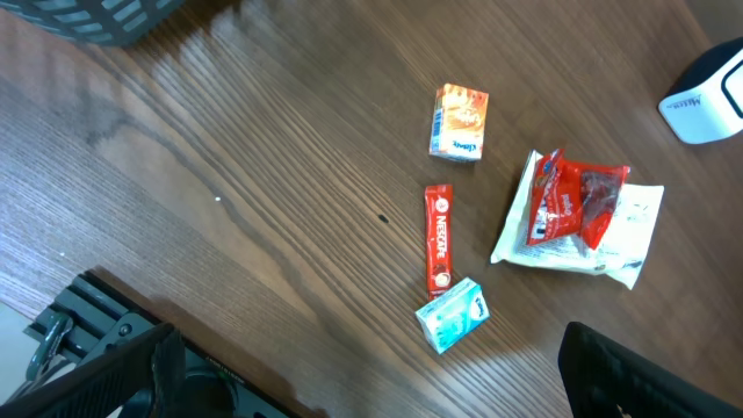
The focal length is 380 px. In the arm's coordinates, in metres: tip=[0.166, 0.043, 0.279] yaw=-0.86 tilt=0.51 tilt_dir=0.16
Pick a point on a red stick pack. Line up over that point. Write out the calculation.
Red stick pack: at (439, 193)
Going straight down, the gripper lands at: (287, 234)
Gap right in the image ≈ 0.162 m
Gap up in the image ≈ 0.045 m
Image right, in the arm's axes = (cos(yaw), sin(yaw)) = (cos(-0.86), sin(-0.86)) = (0.652, -0.758)
Image up, in the arm's axes = (-sin(yaw), cos(yaw)) = (0.758, 0.652)
Move = gap right * image right + gap up * image up = 0.162 * (0.652, -0.758) + 0.045 * (0.758, 0.652) = (0.140, -0.093) m
Goal = tip + move = (0.166, 0.043) + (0.140, -0.093) = (0.306, -0.050) m
Distance to move = sqrt(0.140^2 + (-0.093)^2) = 0.168 m
Lined up already (within 0.02 m)? 0.168 >= 0.02, so no
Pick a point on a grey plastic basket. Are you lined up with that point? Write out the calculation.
Grey plastic basket: at (107, 22)
Going straight down, the gripper lands at: (287, 234)
Gap right in the image ≈ -0.133 m
Gap up in the image ≈ 0.161 m
Image right, in the arm's axes = (cos(yaw), sin(yaw)) = (cos(-0.86), sin(-0.86)) = (0.652, -0.758)
Image up, in the arm's axes = (-sin(yaw), cos(yaw)) = (0.758, 0.652)
Move = gap right * image right + gap up * image up = -0.133 * (0.652, -0.758) + 0.161 * (0.758, 0.652) = (0.035, 0.206) m
Goal = tip + move = (0.166, 0.043) + (0.035, 0.206) = (0.201, 0.249) m
Distance to move = sqrt(0.035^2 + 0.206^2) = 0.209 m
Lined up (within 0.02 m)? 0.209 >= 0.02, so no
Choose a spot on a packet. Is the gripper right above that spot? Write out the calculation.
Packet: at (457, 129)
Going straight down, the gripper lands at: (287, 234)
Gap right in the image ≈ 0.173 m
Gap up in the image ≈ 0.112 m
Image right, in the arm's axes = (cos(yaw), sin(yaw)) = (cos(-0.86), sin(-0.86)) = (0.652, -0.758)
Image up, in the arm's axes = (-sin(yaw), cos(yaw)) = (0.758, 0.652)
Move = gap right * image right + gap up * image up = 0.173 * (0.652, -0.758) + 0.112 * (0.758, 0.652) = (0.198, -0.058) m
Goal = tip + move = (0.166, 0.043) + (0.198, -0.058) = (0.364, -0.015) m
Distance to move = sqrt(0.198^2 + (-0.058)^2) = 0.206 m
Lined up (within 0.02 m)? 0.206 >= 0.02, so no
